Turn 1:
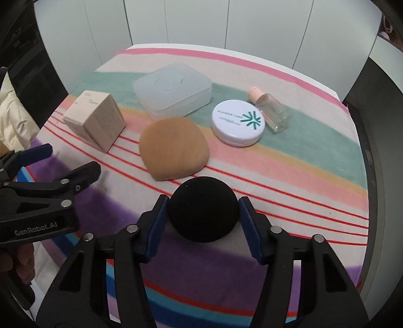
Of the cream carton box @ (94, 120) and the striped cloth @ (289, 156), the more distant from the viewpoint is the striped cloth.
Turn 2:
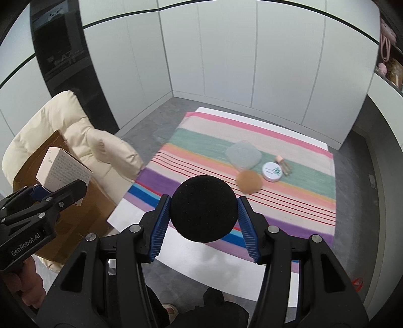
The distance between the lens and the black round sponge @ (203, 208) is 10.9 centimetres.
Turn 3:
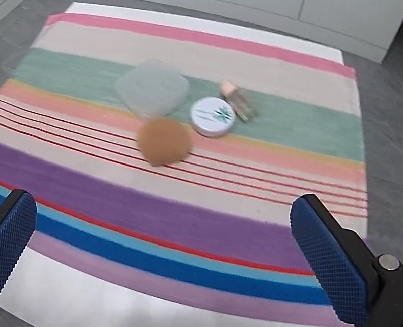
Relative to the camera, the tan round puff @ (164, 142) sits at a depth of 37.7 centimetres.
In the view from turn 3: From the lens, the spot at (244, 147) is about 39.7 centimetres away.
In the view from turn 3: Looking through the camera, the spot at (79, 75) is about 43.4 centimetres away.
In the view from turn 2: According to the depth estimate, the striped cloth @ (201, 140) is 49.1 centimetres from the camera.
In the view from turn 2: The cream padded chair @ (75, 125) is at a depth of 48.2 centimetres.
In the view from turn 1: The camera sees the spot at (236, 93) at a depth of 19.3 centimetres.
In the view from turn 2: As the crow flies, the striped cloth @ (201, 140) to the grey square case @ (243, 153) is 14.4 centimetres.
